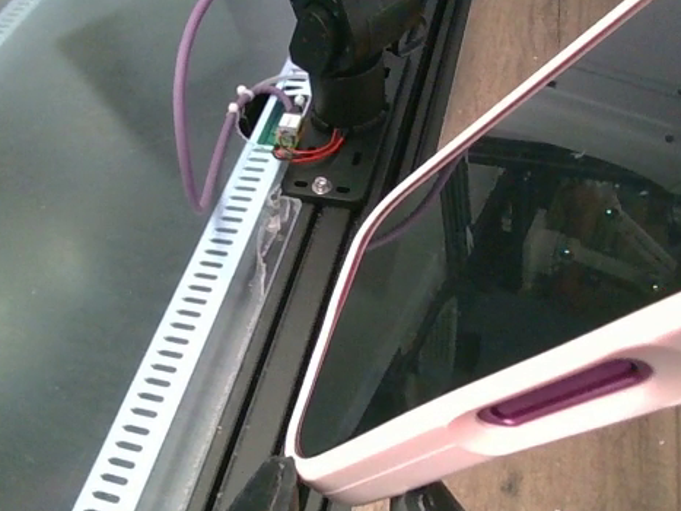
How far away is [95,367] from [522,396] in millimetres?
388

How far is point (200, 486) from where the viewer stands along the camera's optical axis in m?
0.34

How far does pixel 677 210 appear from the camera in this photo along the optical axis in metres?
0.06

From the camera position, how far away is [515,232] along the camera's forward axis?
0.285ft

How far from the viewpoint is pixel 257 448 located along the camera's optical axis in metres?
0.35

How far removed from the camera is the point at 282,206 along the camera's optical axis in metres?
0.46

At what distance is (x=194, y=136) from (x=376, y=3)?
21.5cm

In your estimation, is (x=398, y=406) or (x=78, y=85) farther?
(x=78, y=85)

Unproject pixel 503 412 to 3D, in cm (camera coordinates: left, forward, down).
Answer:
(-1.9, 6.5, 1.8)

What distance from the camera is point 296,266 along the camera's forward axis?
432 millimetres

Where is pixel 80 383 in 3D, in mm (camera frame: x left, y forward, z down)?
(180, 388, 89)

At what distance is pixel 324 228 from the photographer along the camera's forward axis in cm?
44.6

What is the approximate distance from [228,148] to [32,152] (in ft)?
0.62

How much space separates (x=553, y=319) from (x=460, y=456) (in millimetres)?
20

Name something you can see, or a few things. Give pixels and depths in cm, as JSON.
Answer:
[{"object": "purple oblong side button", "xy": [559, 393], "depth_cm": 6.1}]

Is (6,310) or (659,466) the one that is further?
(6,310)

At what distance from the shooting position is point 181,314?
1.353 ft

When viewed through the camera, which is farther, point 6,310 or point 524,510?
point 6,310
